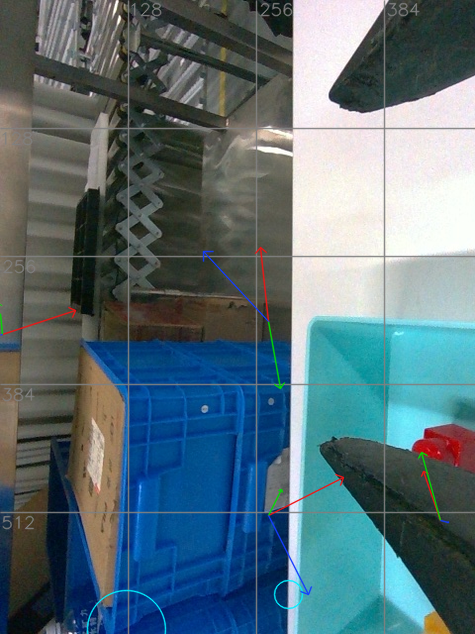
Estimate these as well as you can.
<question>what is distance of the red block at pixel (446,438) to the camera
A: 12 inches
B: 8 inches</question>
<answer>A</answer>
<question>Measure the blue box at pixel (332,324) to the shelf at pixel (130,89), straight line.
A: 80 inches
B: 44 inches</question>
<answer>B</answer>
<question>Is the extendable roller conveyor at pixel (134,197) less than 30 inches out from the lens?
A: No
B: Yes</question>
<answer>A</answer>
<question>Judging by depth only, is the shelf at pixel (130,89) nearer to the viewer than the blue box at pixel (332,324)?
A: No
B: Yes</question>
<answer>A</answer>
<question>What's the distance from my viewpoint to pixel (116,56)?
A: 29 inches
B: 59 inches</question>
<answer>B</answer>
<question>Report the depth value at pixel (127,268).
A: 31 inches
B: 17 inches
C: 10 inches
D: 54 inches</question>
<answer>D</answer>
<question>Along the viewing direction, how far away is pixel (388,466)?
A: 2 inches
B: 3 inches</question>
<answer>B</answer>
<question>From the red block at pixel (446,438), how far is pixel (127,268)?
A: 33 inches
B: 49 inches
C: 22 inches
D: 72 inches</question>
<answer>B</answer>
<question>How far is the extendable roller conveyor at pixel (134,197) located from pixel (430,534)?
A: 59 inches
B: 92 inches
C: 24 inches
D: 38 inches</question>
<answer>A</answer>
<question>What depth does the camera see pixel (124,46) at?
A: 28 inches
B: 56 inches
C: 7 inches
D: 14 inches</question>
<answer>B</answer>
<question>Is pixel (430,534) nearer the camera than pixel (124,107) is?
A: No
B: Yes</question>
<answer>B</answer>
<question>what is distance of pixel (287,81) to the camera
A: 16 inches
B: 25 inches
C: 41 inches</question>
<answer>C</answer>
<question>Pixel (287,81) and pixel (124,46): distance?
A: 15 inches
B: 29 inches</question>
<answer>B</answer>
